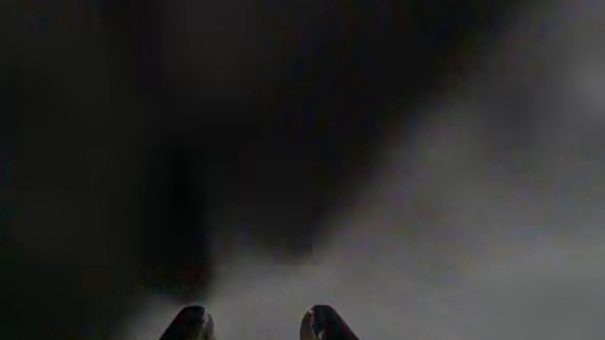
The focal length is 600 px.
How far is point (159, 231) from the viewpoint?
0.112 metres

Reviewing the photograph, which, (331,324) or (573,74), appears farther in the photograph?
(573,74)

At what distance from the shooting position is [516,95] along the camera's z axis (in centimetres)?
12.2

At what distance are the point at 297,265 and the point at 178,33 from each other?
50 mm

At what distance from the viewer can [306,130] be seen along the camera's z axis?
11.0 centimetres

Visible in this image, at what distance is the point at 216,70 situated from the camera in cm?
10.3

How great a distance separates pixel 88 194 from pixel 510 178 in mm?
85

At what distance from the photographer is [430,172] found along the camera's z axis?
0.123 meters

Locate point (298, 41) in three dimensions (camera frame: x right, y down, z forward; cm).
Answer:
(-0.1, -2.2, 10.2)

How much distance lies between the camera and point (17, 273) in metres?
0.110

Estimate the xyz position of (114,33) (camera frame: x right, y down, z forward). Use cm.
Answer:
(-3.2, -2.3, 9.8)

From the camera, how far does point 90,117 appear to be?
0.103m

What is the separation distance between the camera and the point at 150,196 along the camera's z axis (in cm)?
11.0

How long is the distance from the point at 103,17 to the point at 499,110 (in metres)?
0.079

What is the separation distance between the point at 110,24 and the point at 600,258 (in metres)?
0.105

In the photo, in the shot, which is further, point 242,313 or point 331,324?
point 242,313

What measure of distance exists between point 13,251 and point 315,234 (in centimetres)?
5.7

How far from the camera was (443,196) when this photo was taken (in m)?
0.122

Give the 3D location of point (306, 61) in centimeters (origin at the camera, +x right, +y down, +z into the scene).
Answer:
(0.0, -1.9, 10.4)
